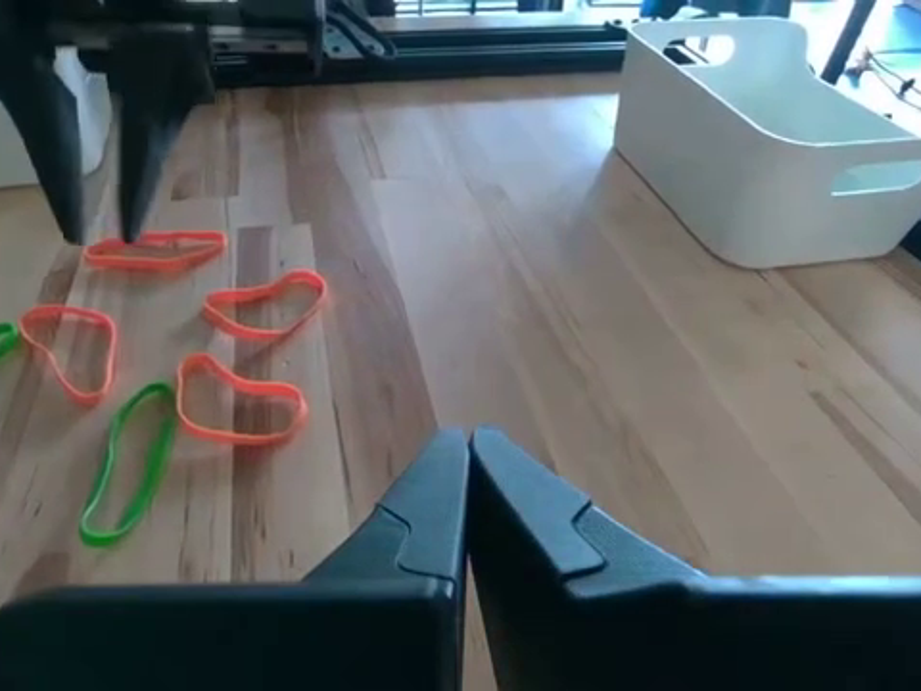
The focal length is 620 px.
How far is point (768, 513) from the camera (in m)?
0.24
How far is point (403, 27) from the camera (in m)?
0.60
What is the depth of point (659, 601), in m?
0.04
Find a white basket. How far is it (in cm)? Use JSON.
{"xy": [795, 179], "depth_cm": 31.7}
